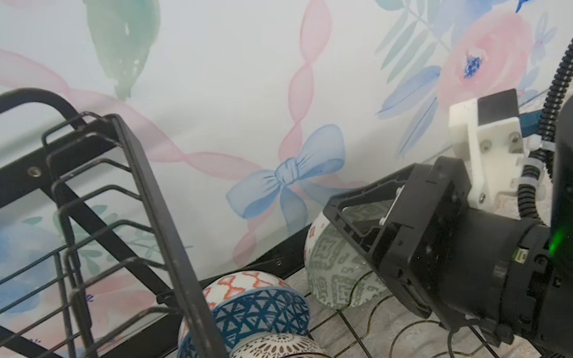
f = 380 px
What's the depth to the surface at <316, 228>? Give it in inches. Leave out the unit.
13.7

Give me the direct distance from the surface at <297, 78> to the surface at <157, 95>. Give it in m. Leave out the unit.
0.122

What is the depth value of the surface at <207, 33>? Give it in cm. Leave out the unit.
34.5

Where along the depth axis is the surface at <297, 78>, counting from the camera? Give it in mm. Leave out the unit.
389

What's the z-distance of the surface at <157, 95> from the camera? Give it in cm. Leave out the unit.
35.5

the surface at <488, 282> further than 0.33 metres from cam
No.

